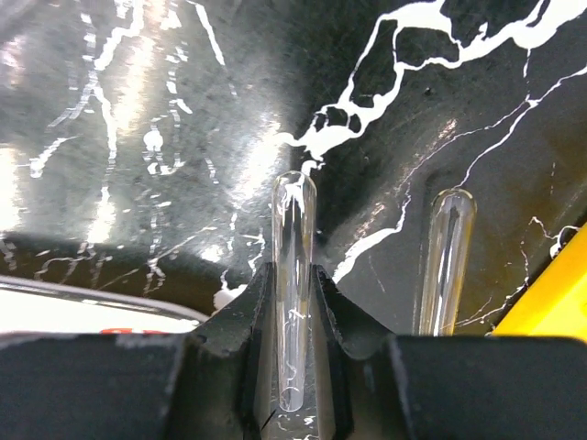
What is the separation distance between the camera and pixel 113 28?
0.368 ft

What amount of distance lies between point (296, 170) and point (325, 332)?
7.0 centimetres

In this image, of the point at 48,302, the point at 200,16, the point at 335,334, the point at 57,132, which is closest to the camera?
the point at 335,334

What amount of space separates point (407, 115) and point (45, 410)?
116mm

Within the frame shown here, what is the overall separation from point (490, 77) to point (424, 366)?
10.6 centimetres

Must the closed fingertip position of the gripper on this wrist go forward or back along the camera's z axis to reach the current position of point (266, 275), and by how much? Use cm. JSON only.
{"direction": "back", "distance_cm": 2.4}

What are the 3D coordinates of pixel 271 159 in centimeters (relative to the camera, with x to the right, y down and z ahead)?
(-1.0, -2.4, 13.3)

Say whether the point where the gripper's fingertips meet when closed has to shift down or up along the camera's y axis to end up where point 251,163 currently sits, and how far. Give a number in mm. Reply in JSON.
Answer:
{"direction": "up", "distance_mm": 42}

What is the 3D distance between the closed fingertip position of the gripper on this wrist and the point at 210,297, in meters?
0.056

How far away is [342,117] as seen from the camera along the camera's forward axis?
0.120 metres

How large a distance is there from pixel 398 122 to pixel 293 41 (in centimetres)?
4.2

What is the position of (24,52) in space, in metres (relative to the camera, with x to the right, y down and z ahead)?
(-0.092, -0.058, 0.120)

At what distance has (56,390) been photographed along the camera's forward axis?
0.031 meters

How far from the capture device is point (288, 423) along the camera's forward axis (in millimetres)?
252

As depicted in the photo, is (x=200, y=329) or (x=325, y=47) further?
(x=325, y=47)

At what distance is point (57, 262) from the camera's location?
0.181 meters

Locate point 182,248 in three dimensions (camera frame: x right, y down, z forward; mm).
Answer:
(-53, 11, 165)

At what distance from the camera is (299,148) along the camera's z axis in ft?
0.423

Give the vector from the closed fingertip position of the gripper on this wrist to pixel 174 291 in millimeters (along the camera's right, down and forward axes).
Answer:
(-61, 15, 34)

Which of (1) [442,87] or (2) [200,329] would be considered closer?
(2) [200,329]

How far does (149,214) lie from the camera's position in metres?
0.155

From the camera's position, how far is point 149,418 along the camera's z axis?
0.030 m

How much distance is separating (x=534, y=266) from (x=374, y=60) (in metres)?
0.107

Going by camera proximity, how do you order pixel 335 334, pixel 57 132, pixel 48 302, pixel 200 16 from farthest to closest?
pixel 48 302 > pixel 57 132 > pixel 200 16 > pixel 335 334

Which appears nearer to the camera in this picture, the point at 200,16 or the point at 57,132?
the point at 200,16

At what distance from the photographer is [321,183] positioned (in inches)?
5.36

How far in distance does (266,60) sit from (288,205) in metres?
0.051
